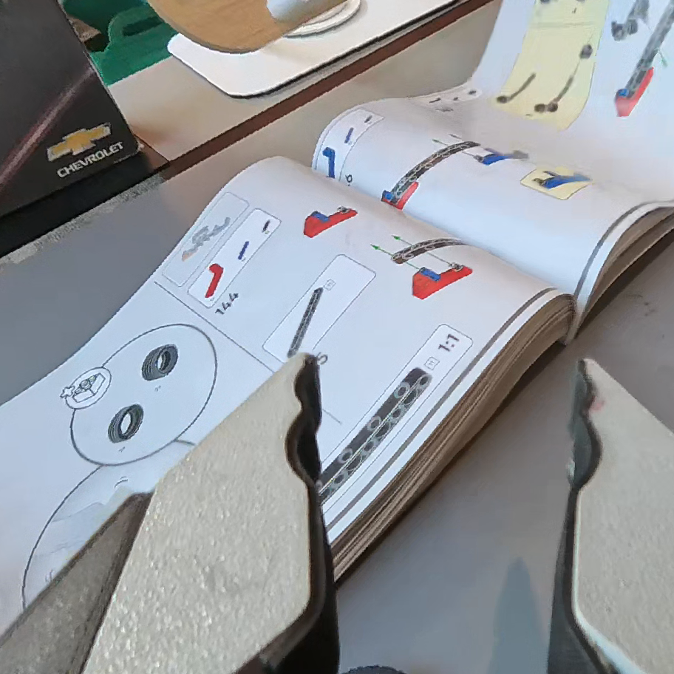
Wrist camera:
<question>How far is the table at pixel [506, 515] from where the picture was taken? Tell me briefly.</question>
<answer>The table at pixel [506, 515] sits about 211 mm away.</answer>
<question>Estimate the distance from the camera to the point at [454, 258]. Tell me briefly.</question>
<answer>Roughly 258 mm from the viewpoint.</answer>
<question>Need the closer of the point at [481, 106] and the instruction booklet at pixel [351, 321] to the camera. Tell me briefly.</question>
<answer>I'd say the instruction booklet at pixel [351, 321].</answer>
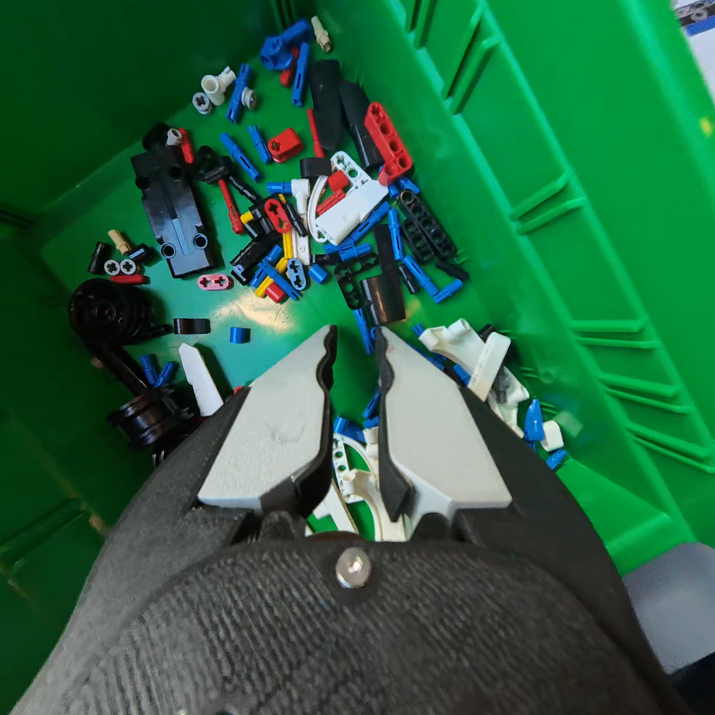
<question>How far is the long black block at pixel [174, 208] from where the picture was taken? Use a full sentence.</question>
<answer>The long black block at pixel [174, 208] sits about 142 mm away.</answer>
<question>Estimate the distance from the camera to the green bin at pixel [542, 193]. Tell me briefly.</question>
<answer>Roughly 89 mm from the viewpoint.</answer>
<question>Need the closer of the point at [711, 223] and the point at [320, 334] to the camera. Tell me briefly.</question>
<answer>I'd say the point at [711, 223].</answer>
